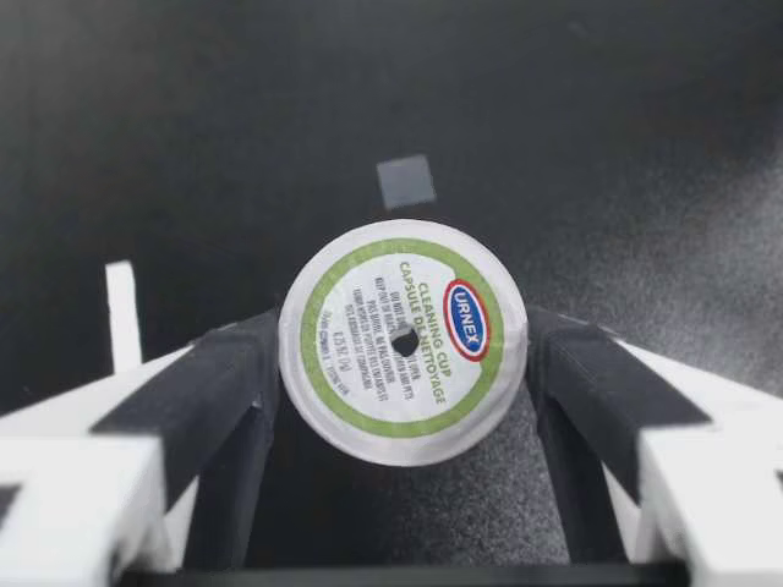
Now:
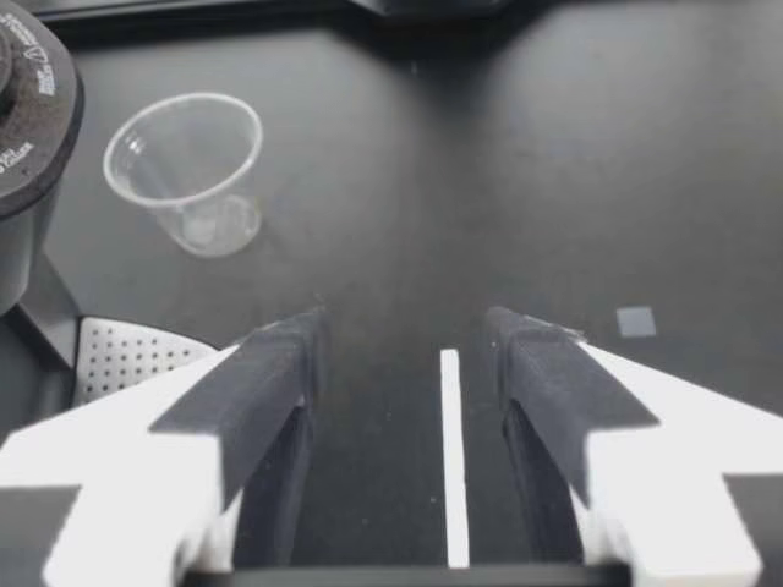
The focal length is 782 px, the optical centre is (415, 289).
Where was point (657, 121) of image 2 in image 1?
out of view
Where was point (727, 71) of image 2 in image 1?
out of view
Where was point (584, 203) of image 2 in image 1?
out of view
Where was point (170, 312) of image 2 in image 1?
out of view
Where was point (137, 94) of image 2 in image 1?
out of view
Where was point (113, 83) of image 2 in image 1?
out of view
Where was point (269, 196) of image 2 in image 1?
out of view
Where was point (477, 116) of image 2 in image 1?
out of view
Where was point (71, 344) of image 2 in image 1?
out of view
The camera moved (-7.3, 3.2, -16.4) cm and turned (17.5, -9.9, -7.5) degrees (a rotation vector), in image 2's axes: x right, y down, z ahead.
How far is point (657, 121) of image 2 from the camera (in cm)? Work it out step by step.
Match in image 1: out of view, so can't triangulate
Depth ≈ 51.4 cm
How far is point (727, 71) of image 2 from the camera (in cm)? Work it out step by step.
Match in image 1: out of view, so can't triangulate
Depth ≈ 53.6 cm
